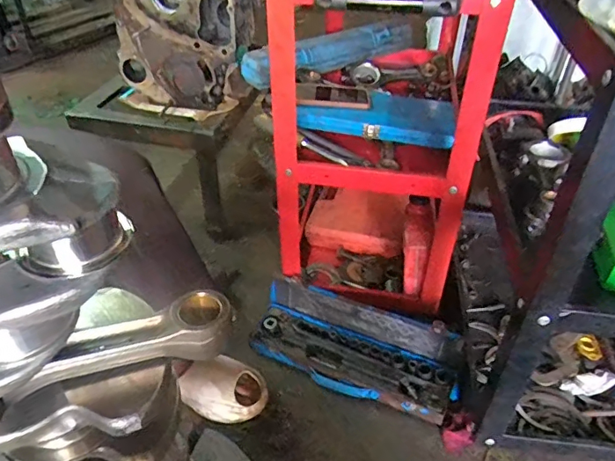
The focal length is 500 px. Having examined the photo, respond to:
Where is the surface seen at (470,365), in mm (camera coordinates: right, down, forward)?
(315, 262, 953)

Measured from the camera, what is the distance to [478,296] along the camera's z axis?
114.4cm

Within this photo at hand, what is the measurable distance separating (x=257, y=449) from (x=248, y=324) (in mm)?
266

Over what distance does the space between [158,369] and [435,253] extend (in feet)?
2.471

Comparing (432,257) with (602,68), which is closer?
(602,68)

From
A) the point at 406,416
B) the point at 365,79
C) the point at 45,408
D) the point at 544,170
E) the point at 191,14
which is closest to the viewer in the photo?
the point at 45,408

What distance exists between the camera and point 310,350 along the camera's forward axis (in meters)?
1.044

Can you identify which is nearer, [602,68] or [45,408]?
[45,408]

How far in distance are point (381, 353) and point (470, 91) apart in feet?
1.767

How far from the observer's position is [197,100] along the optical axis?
1.255 metres

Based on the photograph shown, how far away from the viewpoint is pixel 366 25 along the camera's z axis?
131.1 cm

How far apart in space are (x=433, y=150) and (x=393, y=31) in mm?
548

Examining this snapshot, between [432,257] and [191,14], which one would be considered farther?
[191,14]

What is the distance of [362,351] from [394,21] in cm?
85.8

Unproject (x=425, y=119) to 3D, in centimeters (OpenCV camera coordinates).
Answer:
(24.5, -23.1, 104.2)

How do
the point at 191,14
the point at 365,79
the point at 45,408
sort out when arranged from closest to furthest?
the point at 45,408, the point at 191,14, the point at 365,79

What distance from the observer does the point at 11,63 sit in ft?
7.822

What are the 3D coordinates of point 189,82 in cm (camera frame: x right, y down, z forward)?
(-28.7, -36.1, 123.3)

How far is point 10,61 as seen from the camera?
2.381 metres

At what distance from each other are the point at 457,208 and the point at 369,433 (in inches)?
17.58

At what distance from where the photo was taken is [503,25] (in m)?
0.726

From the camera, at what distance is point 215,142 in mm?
1272

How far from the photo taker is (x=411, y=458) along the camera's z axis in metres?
0.890
